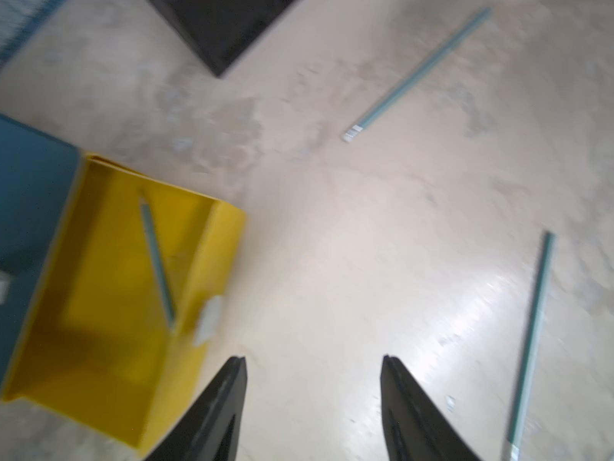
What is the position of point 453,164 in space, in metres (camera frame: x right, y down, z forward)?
(0.137, -0.058, 0.234)

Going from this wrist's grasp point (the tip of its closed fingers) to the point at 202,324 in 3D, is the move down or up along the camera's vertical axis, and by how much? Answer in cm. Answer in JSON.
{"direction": "down", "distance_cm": 2.3}

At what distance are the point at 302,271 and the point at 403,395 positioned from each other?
17.0 cm

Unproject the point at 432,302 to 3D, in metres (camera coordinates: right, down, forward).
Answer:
(0.113, 0.061, 0.227)

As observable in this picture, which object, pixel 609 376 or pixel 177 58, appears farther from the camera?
pixel 177 58

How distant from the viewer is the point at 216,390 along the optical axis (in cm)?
7.4

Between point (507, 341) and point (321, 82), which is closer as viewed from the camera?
point (507, 341)

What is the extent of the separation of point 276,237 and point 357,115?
13.7 centimetres

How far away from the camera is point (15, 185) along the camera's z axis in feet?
0.531

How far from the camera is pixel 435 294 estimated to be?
22.7 centimetres

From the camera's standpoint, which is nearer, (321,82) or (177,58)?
(321,82)

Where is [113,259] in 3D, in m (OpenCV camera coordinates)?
(-0.193, 0.027, 0.267)

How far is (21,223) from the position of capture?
0.171m

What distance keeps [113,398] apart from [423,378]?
26.3 centimetres

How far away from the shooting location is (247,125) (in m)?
0.264

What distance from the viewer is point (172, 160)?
27.2cm

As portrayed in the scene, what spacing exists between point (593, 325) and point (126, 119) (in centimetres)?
48.0

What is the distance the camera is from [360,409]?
22.9 cm

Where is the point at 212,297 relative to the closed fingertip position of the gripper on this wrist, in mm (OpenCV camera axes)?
(-86, 5, 131)

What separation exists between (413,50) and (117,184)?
0.325 m

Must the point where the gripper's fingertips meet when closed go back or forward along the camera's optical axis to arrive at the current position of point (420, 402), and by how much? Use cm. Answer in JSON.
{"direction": "back", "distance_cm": 2.2}

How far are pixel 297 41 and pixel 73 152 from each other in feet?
0.710

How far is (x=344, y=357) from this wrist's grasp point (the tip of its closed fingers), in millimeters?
153

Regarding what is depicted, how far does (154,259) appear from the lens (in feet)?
0.861

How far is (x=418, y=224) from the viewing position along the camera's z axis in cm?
23.4
